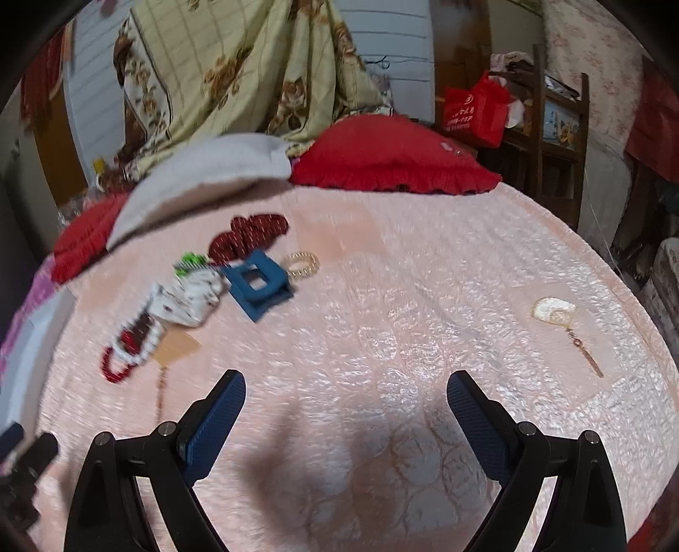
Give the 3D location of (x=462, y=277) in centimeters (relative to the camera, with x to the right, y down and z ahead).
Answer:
(12.0, -2.3, 24.0)

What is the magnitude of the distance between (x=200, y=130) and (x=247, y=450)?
39.87 inches

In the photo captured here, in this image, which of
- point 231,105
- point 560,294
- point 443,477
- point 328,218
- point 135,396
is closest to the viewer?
point 443,477

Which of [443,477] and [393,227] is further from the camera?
[393,227]

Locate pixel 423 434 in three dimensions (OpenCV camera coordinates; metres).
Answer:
(0.052, 0.085, 0.145)

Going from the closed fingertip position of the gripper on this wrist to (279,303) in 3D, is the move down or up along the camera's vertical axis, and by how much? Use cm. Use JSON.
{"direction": "up", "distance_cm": 3.4}

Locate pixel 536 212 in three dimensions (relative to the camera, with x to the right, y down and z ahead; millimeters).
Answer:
(321, -145, 324)

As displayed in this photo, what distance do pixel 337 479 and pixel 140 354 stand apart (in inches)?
8.67

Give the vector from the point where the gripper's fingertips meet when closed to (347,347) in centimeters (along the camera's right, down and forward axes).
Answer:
(0.3, 0.0, 6.9)

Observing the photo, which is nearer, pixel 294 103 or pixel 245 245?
pixel 245 245

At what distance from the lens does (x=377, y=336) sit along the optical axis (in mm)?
202

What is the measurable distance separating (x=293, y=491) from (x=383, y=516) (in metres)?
0.06

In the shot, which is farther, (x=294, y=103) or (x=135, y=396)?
(x=294, y=103)

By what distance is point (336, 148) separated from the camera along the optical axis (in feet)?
1.41

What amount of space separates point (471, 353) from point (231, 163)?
43.4 centimetres

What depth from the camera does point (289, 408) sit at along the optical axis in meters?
0.17

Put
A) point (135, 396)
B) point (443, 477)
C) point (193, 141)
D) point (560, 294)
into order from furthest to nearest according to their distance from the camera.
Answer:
point (193, 141) > point (560, 294) > point (135, 396) > point (443, 477)

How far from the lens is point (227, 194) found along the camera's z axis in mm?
427

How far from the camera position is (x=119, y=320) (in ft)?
0.80

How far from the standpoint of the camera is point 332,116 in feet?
2.70

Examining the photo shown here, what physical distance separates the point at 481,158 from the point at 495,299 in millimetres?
988

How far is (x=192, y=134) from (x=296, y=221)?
0.80m

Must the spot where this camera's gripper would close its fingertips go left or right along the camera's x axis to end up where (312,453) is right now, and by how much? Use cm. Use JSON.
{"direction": "left", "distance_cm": 1.9}

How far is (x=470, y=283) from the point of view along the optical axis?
0.766ft

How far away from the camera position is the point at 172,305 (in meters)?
0.21

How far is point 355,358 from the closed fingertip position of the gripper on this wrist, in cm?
6.3

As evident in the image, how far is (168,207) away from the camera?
0.38 m
